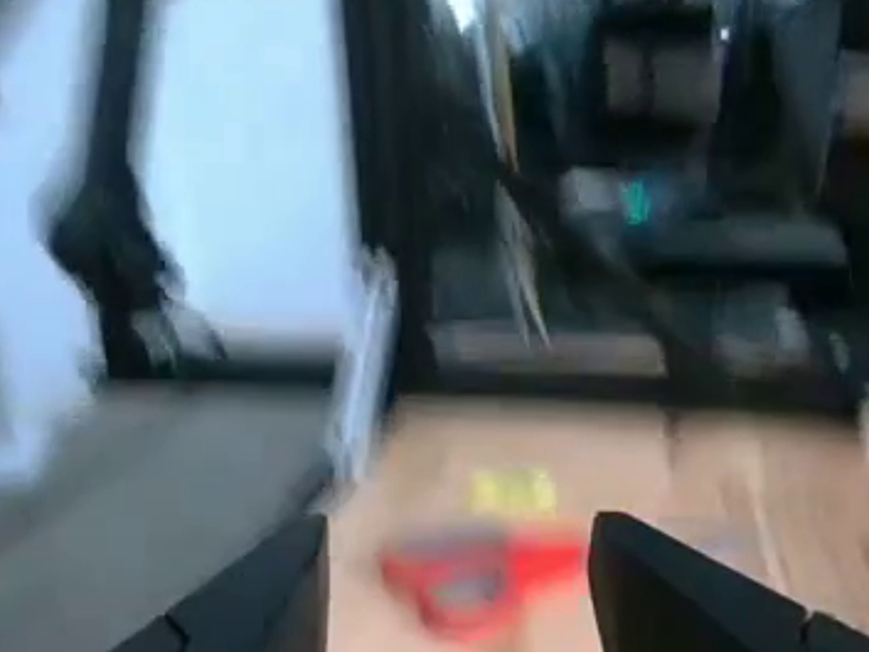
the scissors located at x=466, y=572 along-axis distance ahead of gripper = 220 mm.
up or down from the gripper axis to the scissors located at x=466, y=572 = Down.
